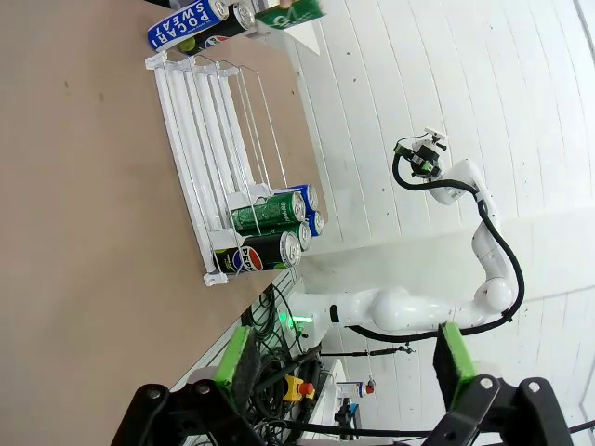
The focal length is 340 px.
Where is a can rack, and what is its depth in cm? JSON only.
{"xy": [203, 115], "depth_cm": 56.5}
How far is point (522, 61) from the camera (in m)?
1.483
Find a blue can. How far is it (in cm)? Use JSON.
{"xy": [201, 14], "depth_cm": 40.9}
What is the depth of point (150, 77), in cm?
45.4
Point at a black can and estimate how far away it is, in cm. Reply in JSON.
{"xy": [275, 251], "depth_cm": 48.5}
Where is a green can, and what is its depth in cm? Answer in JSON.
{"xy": [282, 209], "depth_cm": 54.3}
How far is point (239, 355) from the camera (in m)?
0.113
